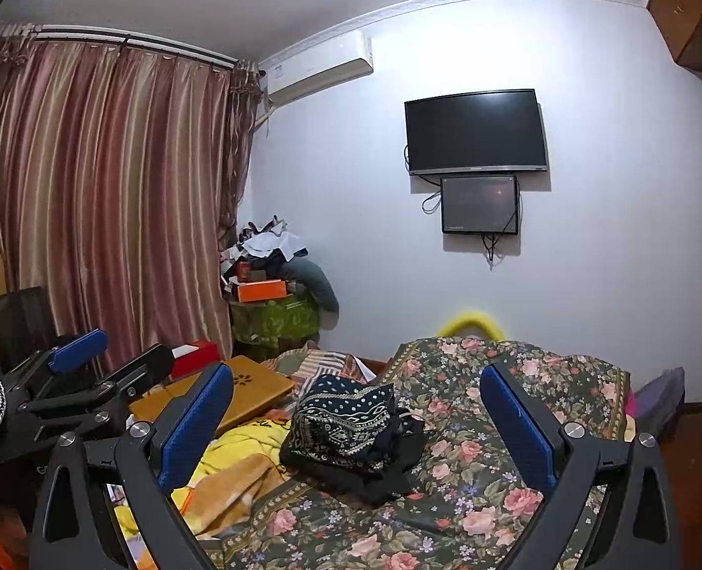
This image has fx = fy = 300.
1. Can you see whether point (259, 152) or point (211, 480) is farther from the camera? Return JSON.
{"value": "point (259, 152)"}
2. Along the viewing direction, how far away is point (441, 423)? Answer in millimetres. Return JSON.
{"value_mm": 610}
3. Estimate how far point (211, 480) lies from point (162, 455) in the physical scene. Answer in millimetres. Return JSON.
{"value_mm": 552}
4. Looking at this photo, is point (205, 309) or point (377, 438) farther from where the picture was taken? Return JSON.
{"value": "point (205, 309)"}
